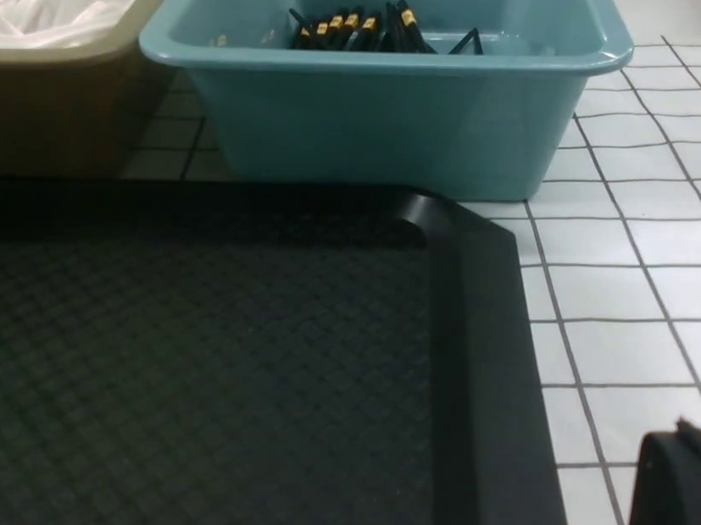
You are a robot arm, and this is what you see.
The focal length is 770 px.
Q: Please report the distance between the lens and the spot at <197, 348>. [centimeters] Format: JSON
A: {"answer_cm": 32.0}
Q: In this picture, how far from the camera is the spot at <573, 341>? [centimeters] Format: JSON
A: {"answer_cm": 31.8}
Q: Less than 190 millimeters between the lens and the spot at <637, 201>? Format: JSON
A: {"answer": false}
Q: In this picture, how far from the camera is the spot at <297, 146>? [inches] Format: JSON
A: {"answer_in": 15.3}
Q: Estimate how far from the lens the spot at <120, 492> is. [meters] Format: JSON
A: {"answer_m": 0.264}
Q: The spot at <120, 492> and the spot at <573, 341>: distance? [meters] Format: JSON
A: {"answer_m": 0.184}
